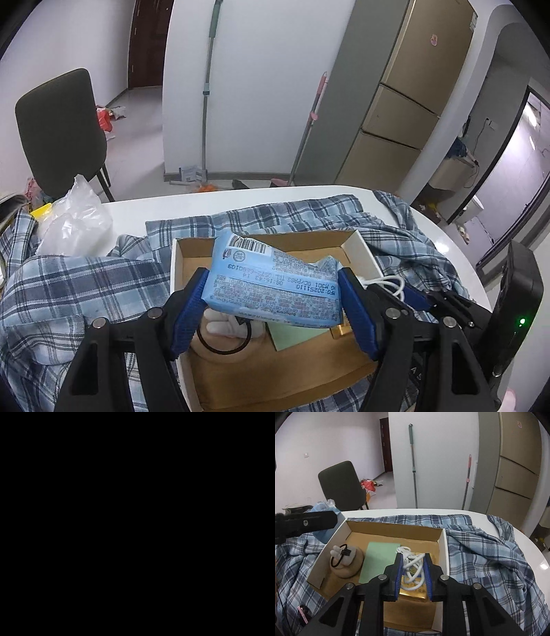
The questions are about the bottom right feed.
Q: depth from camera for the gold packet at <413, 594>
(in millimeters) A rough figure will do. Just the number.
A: 131
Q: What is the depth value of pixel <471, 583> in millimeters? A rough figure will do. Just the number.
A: 148
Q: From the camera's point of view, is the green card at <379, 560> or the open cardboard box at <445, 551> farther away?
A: green card
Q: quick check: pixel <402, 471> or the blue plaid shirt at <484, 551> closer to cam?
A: blue plaid shirt at <484, 551>
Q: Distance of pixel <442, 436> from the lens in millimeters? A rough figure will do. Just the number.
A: 829
